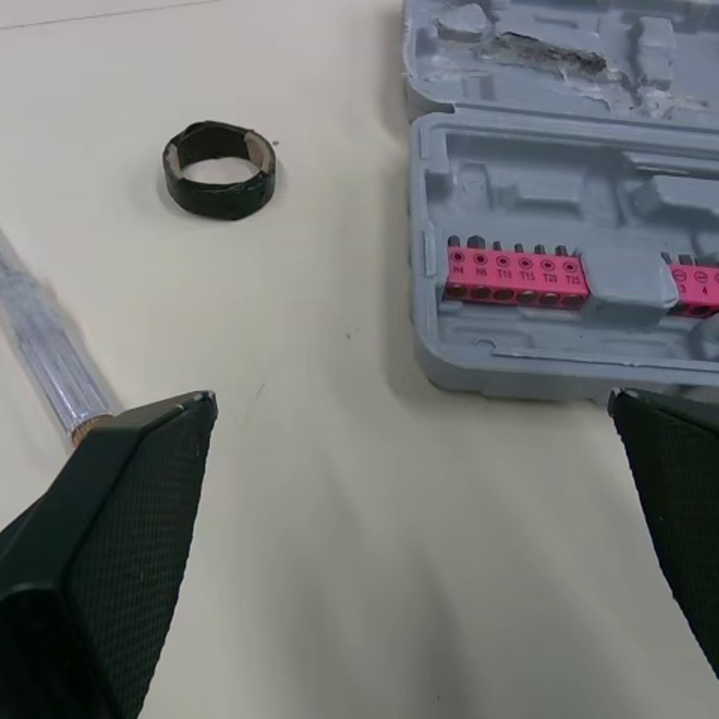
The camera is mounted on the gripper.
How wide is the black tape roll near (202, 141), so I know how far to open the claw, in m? 0.042 metres wide.
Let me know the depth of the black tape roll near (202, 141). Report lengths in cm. It's 23.4 centimetres away.
